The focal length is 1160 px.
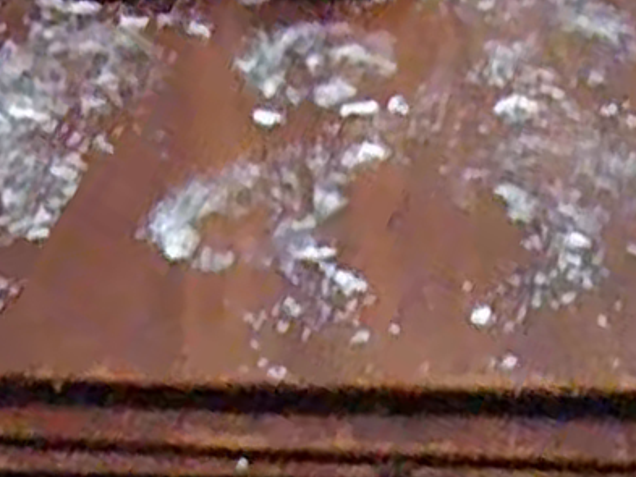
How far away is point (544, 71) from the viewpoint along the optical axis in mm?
415

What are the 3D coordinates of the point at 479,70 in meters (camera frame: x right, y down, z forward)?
(0.059, -0.061, 0.418)

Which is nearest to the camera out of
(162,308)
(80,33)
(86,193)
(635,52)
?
(162,308)

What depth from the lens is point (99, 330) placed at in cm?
32.1

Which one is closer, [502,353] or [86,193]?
[502,353]

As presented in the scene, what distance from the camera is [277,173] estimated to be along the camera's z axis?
37.7 centimetres

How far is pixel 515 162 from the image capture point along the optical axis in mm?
373

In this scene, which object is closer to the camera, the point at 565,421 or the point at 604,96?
the point at 565,421

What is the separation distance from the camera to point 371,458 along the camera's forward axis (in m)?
0.298

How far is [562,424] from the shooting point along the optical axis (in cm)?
29.4

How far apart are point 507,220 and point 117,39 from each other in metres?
0.189

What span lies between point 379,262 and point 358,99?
0.090 metres

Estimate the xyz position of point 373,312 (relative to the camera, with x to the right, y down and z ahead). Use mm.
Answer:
(15, 21, 321)

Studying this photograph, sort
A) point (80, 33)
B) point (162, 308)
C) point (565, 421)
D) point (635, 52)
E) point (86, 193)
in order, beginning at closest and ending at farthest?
point (565, 421)
point (162, 308)
point (86, 193)
point (635, 52)
point (80, 33)

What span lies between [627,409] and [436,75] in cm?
16.8

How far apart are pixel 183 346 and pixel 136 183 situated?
0.268 ft

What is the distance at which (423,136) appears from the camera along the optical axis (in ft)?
1.273

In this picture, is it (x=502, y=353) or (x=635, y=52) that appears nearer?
(x=502, y=353)

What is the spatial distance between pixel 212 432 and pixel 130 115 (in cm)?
14.8

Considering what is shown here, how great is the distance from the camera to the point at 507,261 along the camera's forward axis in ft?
1.094

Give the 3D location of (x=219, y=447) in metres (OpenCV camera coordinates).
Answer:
(-0.026, 0.054, 0.302)

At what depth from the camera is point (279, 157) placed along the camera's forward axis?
38.4 cm
